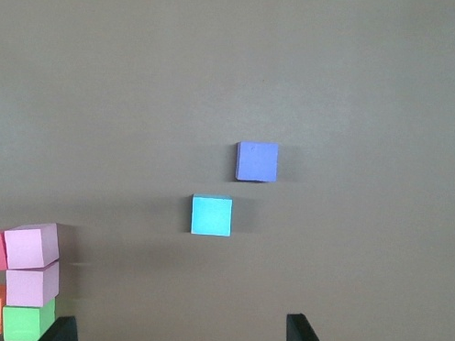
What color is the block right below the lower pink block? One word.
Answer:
Green
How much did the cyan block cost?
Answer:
I can't tell its price from the photo.
You're trying to reach the loose light blue cube at (213, 216). Move left or right?
Answer:
Right
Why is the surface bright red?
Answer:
It's not red; it's grey.
What is the projected distance from the fingertips to the loose light blue cube at (213, 216) along the approach direction?
Answer:
39 cm
